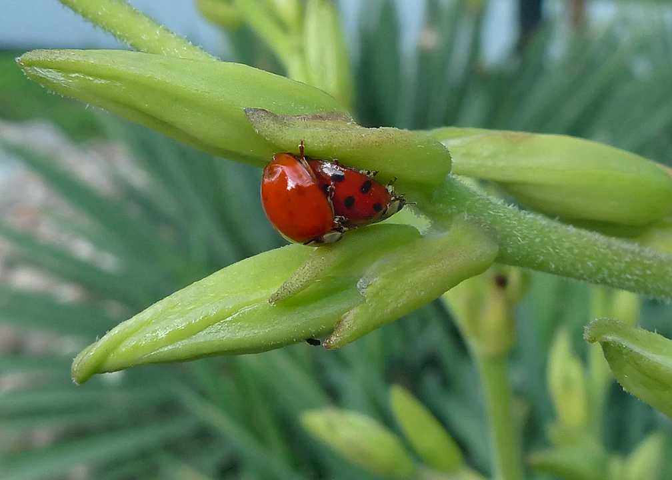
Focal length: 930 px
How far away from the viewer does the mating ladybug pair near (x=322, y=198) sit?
7.2 cm
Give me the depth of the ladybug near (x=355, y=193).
6.9 cm
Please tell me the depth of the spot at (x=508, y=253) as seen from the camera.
6.9 cm
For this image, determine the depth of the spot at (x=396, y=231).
6.8 cm
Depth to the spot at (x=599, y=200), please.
7.5 cm
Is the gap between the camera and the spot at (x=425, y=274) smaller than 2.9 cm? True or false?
false
